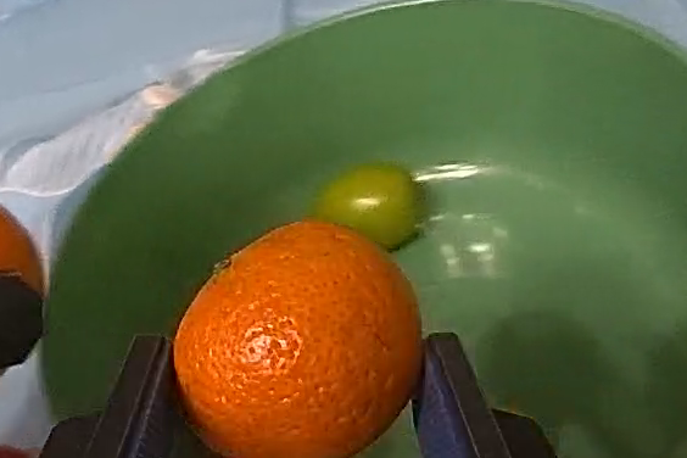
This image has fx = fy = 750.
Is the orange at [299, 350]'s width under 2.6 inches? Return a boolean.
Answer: true
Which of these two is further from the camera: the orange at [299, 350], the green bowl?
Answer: My answer is the green bowl.
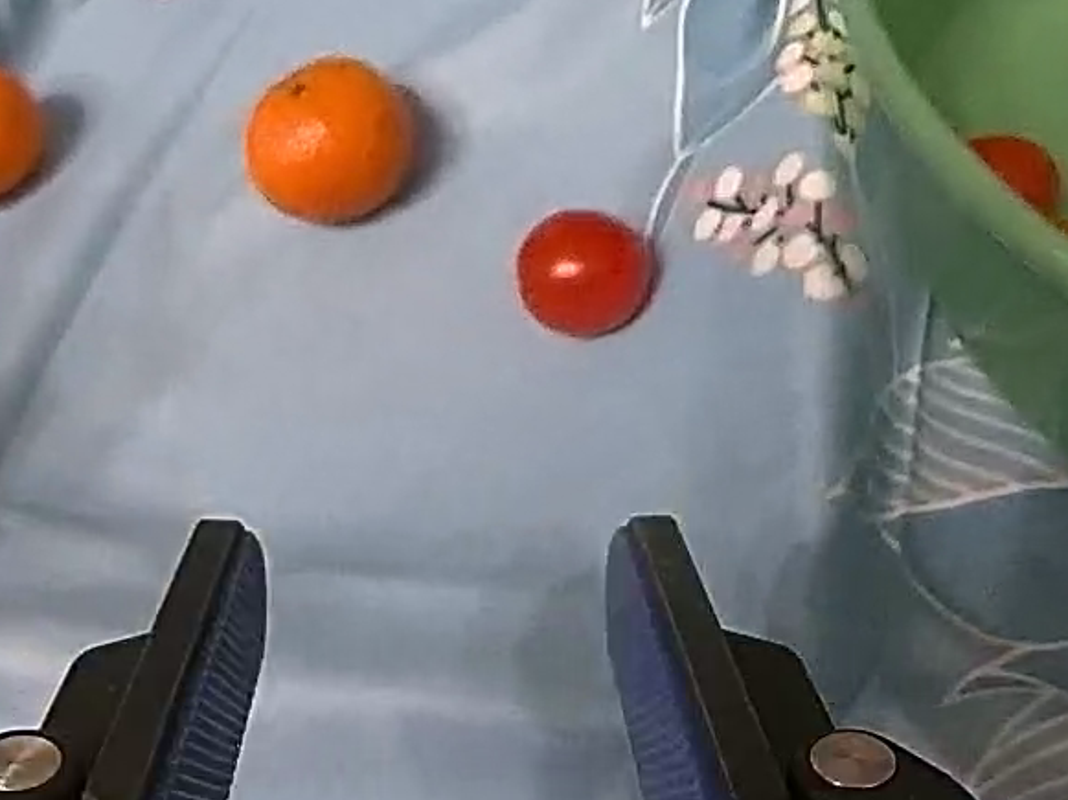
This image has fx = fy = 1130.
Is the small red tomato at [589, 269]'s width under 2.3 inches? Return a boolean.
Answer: true
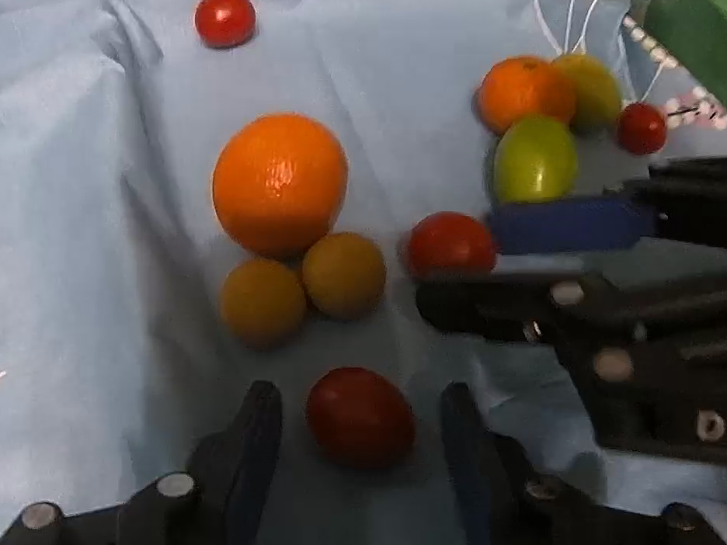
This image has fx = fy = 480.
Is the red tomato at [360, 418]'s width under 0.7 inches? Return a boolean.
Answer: false
